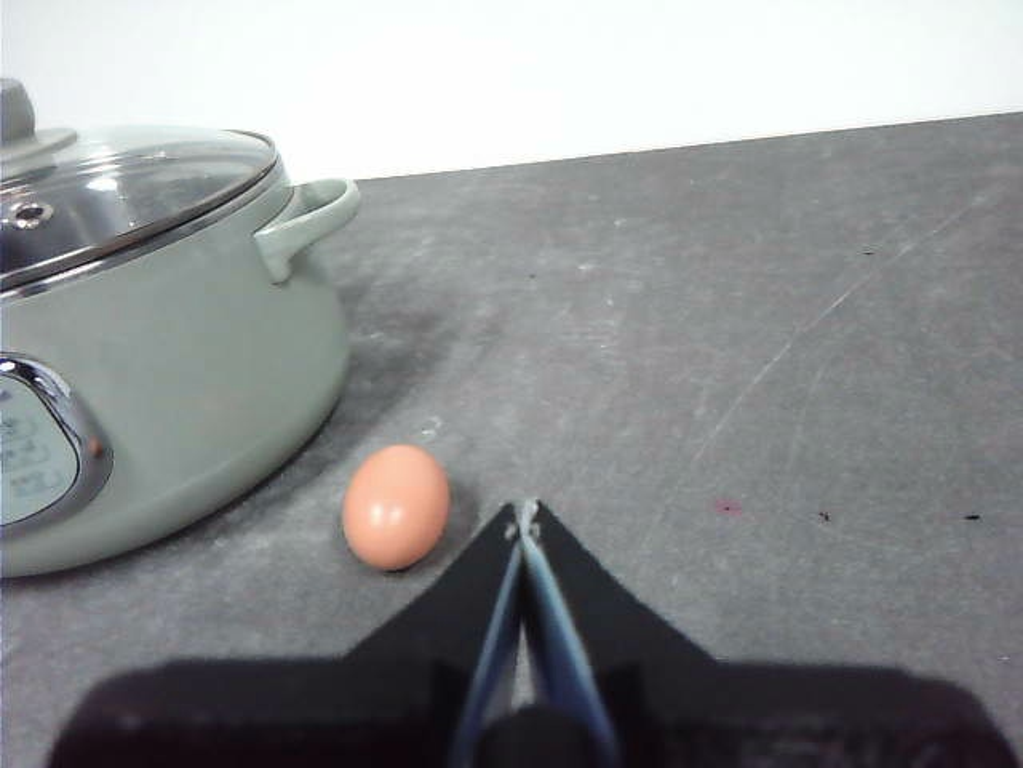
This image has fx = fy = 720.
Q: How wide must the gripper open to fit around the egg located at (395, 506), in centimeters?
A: About 4.3 centimeters.
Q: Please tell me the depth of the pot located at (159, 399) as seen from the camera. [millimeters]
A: Somewhere near 291 millimeters.
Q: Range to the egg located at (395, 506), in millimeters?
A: Maybe 282 millimeters.
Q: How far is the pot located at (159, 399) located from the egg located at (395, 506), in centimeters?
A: Approximately 10.5 centimeters.
